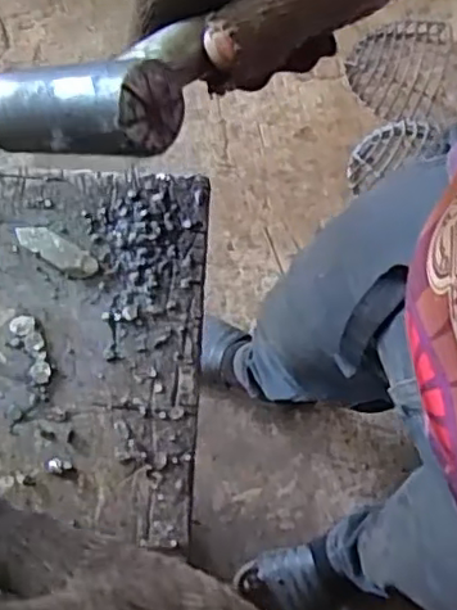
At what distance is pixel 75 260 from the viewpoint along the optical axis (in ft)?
0.987

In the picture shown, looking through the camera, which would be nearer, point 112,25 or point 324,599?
point 324,599

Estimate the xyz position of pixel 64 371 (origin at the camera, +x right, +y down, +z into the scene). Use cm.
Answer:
(-6.7, 2.7, 29.2)

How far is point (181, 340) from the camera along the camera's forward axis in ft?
0.971

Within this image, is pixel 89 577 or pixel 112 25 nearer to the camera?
pixel 89 577

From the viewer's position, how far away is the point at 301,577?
1.074 meters

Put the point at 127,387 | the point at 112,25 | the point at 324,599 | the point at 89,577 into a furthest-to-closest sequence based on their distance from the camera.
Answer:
1. the point at 112,25
2. the point at 324,599
3. the point at 127,387
4. the point at 89,577

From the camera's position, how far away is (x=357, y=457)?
3.942 feet

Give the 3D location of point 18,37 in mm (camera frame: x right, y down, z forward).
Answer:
(-432, -550, 1422)

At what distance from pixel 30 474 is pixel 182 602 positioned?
3.67 inches

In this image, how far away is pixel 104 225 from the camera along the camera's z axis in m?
0.312

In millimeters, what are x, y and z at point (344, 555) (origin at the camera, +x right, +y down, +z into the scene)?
(152, 333, 1026)

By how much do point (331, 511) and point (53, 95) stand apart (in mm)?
1042

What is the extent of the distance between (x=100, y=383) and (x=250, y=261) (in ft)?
3.390

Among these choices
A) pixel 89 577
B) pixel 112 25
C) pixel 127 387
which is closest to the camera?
pixel 89 577

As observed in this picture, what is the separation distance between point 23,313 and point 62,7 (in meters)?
1.340

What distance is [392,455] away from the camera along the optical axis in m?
1.207

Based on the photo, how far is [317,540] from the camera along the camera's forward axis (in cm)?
112.6

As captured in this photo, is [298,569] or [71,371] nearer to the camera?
[71,371]

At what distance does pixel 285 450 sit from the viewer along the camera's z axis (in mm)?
1200

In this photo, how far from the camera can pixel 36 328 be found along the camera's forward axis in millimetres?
296

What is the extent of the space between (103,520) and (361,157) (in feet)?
3.882

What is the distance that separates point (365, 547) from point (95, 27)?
1.163 m
